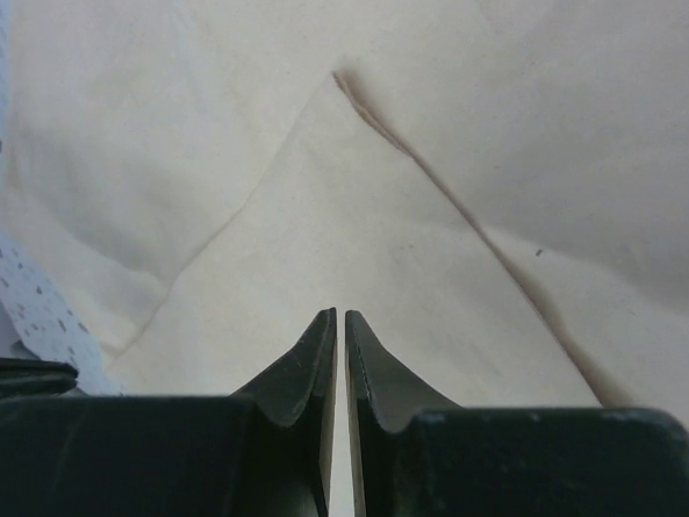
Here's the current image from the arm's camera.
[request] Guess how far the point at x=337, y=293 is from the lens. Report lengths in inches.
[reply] 8.9
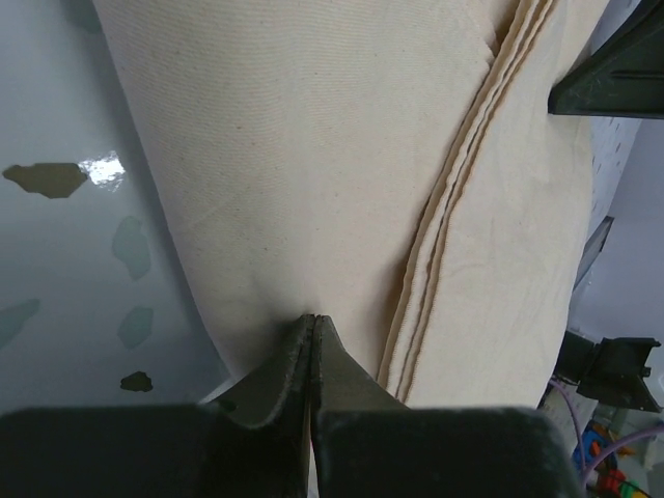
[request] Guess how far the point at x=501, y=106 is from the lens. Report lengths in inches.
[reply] 7.5
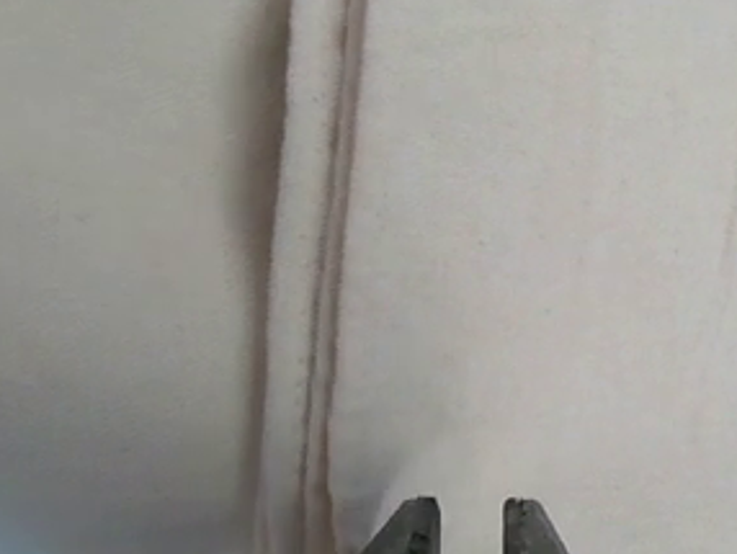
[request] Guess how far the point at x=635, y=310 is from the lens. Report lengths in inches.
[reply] 7.9
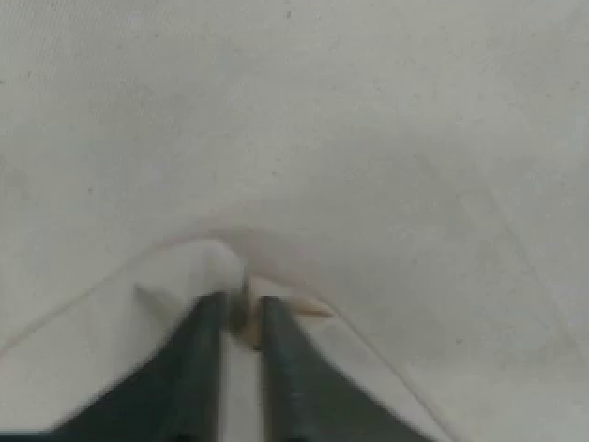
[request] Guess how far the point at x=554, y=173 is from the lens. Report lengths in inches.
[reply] 6.3
